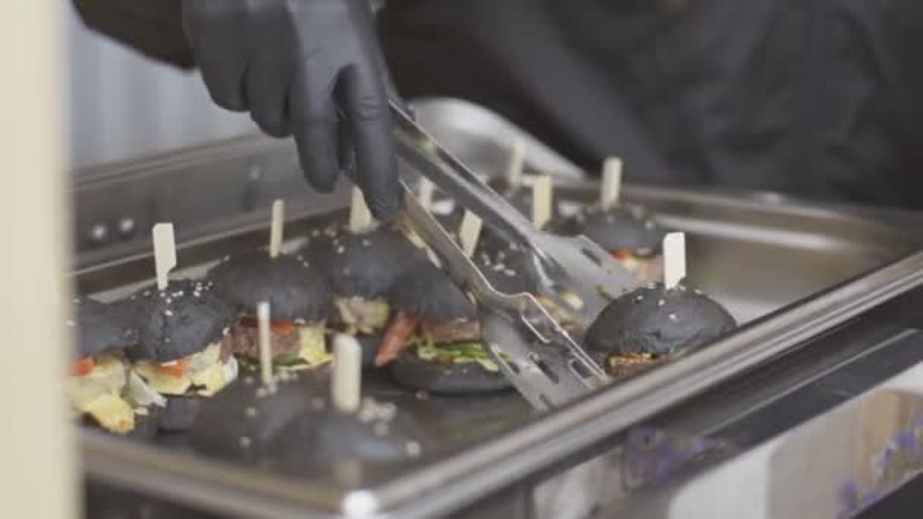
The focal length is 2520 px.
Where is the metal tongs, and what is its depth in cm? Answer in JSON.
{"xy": [515, 314], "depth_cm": 107.9}
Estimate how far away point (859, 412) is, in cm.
102.2
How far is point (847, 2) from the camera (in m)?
1.502
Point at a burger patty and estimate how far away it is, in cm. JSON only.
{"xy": [451, 331], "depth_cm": 122.8}
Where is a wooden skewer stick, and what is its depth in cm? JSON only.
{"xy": [264, 343], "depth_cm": 99.4}
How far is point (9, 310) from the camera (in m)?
0.763
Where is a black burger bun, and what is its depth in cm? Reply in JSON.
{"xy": [658, 322], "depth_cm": 113.0}
